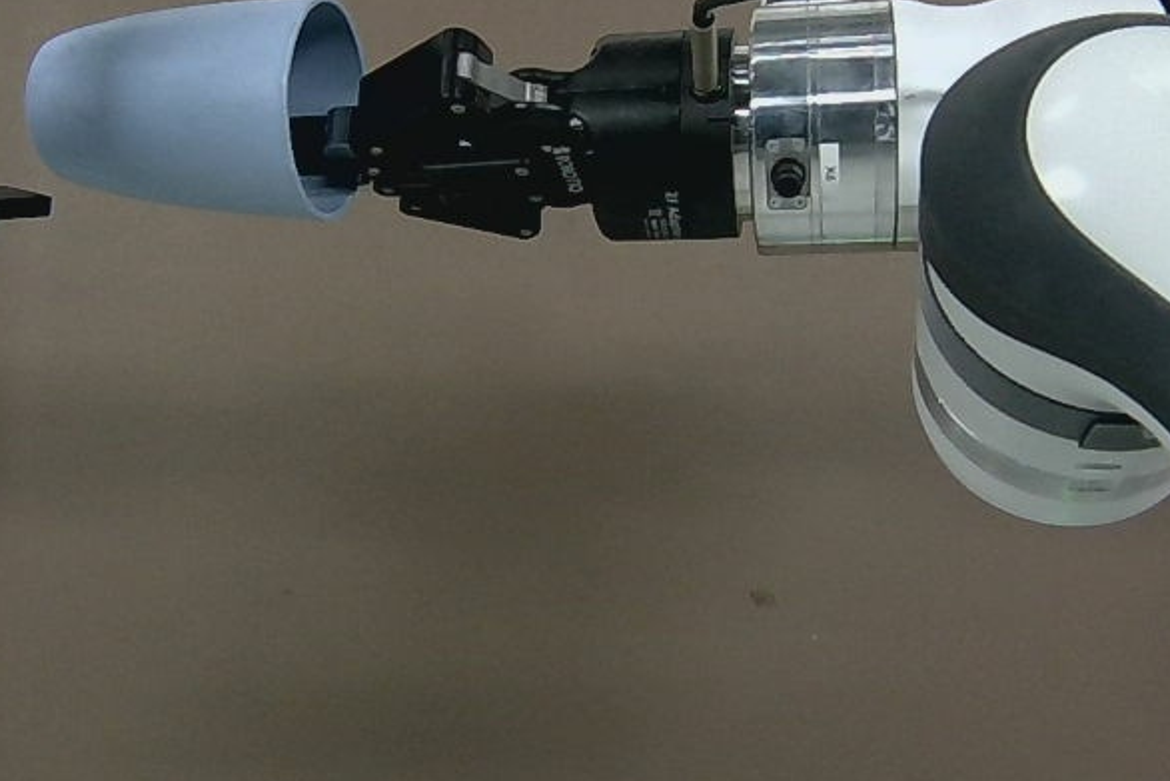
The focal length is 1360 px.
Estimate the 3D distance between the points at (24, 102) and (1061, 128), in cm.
33.9
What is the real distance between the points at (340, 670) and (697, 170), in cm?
49.7
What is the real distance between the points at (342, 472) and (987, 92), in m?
0.57
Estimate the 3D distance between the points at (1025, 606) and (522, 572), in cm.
31.2
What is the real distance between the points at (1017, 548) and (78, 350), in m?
0.60
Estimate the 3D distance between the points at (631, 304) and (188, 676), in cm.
35.6
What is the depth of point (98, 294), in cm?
84.9
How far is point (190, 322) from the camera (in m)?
0.85
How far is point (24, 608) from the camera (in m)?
0.84
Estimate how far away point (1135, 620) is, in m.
0.84
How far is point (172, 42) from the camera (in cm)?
46.0
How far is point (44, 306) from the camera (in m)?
0.85
